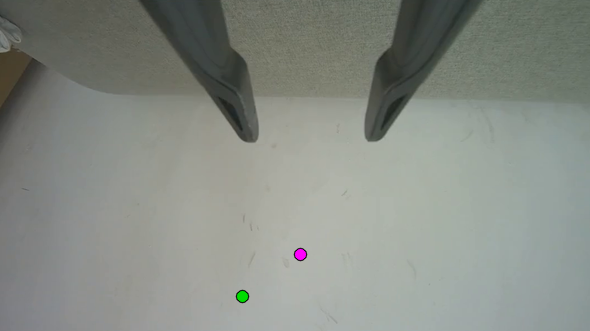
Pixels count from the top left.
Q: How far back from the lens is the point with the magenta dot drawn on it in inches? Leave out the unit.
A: 18.0
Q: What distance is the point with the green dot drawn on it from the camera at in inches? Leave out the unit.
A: 17.9
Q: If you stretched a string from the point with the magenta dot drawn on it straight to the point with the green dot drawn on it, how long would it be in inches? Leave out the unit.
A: 4.8
